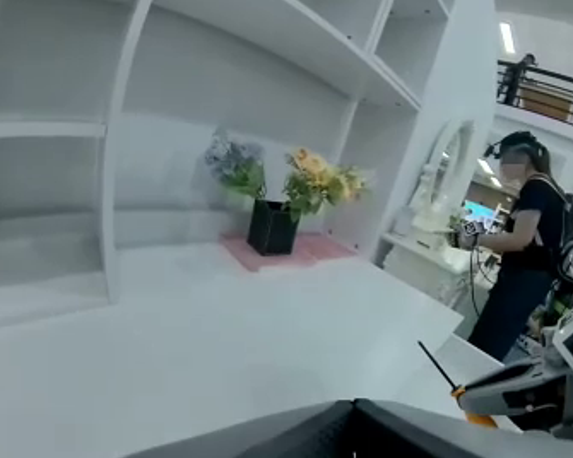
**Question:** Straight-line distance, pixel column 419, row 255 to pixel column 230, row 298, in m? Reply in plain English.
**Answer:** It comes to 1.09 m.

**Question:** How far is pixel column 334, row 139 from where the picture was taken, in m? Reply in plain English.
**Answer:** Around 0.90 m.

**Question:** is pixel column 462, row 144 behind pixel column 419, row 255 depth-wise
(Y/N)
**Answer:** Y

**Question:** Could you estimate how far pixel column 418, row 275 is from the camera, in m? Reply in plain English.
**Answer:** I'd estimate 1.22 m.

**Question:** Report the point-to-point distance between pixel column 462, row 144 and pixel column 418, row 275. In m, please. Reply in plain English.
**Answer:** About 1.11 m, straight-line.

